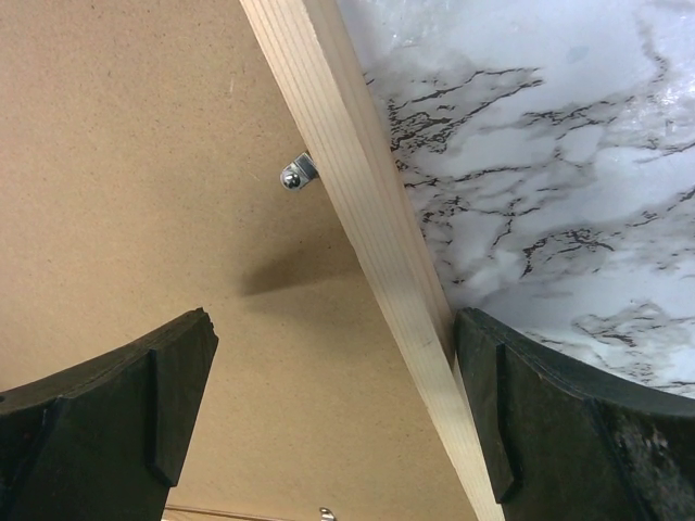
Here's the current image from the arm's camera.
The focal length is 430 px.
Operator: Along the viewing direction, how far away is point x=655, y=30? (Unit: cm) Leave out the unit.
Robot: 9.3
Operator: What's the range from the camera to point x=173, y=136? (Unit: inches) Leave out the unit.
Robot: 5.4
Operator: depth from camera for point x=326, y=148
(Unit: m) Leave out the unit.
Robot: 0.115
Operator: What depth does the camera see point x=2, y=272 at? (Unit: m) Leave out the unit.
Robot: 0.207
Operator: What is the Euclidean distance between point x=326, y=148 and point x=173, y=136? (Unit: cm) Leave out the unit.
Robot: 5.7
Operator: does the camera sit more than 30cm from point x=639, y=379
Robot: no
